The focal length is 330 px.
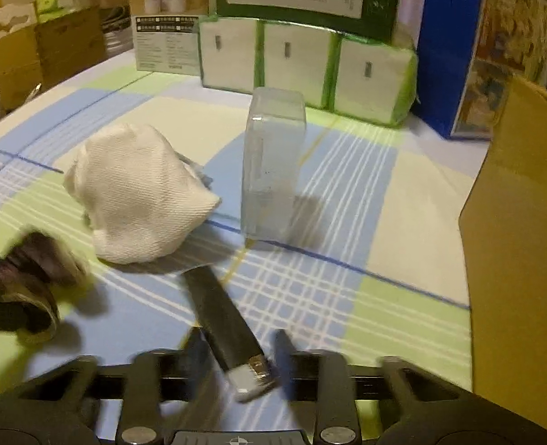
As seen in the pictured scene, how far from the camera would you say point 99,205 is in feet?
0.601

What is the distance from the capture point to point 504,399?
114 millimetres

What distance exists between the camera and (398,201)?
0.266m

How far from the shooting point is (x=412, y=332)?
0.585 ft

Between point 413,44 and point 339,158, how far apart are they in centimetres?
21.3

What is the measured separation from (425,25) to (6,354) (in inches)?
19.90

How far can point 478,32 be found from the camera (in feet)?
0.894

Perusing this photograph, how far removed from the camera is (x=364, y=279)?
205 millimetres

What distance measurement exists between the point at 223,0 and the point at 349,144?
223 millimetres

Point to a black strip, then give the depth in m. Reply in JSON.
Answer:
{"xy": [223, 319], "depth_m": 0.163}

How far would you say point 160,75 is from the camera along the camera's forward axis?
451 mm

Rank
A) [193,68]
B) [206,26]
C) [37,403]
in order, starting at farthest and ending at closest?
[193,68] → [206,26] → [37,403]

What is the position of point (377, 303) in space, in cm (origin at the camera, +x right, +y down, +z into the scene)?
(6.2, 4.7, 19.2)

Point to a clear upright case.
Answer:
(273, 168)

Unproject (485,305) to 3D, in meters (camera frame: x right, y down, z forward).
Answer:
(0.127, 0.045, 0.169)

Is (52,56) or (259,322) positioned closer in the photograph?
(259,322)

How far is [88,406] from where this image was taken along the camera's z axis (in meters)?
0.062

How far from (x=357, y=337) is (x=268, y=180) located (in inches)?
3.89
